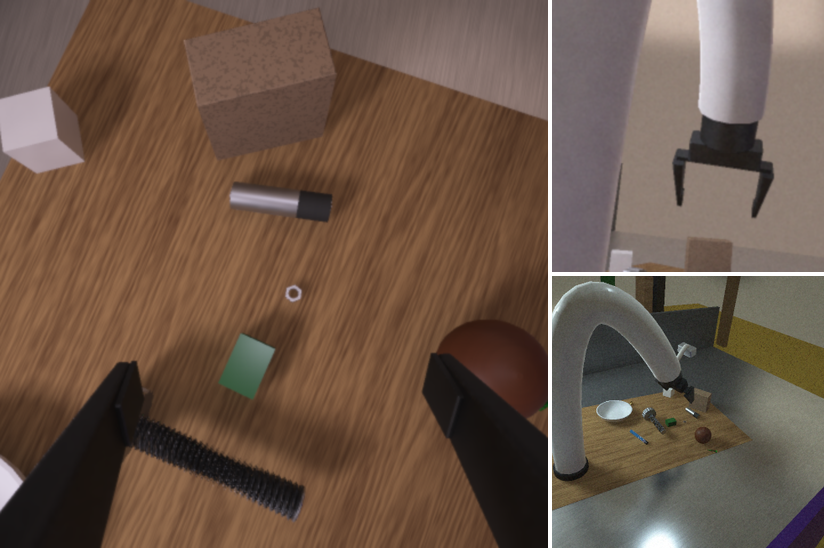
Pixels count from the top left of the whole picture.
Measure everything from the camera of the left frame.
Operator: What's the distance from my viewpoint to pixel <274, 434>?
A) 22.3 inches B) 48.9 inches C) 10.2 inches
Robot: C
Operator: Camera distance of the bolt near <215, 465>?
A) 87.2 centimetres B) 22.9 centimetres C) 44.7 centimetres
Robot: B
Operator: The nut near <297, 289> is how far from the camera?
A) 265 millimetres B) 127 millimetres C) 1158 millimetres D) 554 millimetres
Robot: A
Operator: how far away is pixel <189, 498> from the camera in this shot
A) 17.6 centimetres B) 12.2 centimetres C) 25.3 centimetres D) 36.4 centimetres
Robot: C
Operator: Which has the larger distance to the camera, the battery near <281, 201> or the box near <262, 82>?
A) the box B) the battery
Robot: B
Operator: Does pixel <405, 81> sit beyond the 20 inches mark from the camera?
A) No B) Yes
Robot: A
